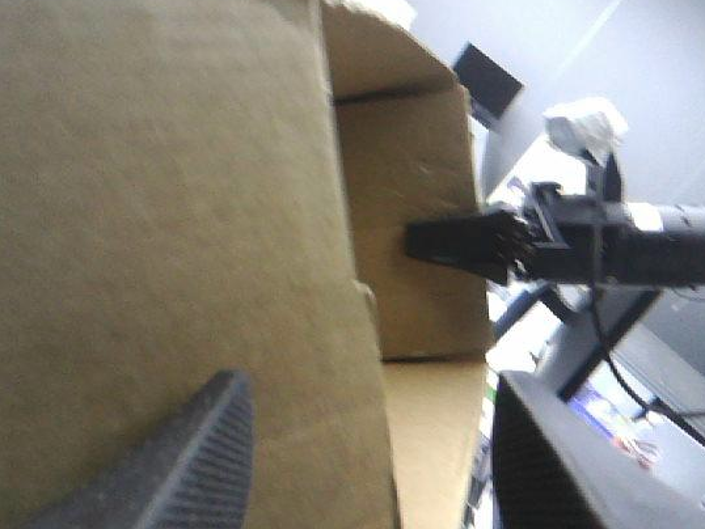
range to the point at column 115, row 308 = 113mm
the point at column 210, row 517 camera range = 96mm
lens-to-point at column 519, row 458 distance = 102mm
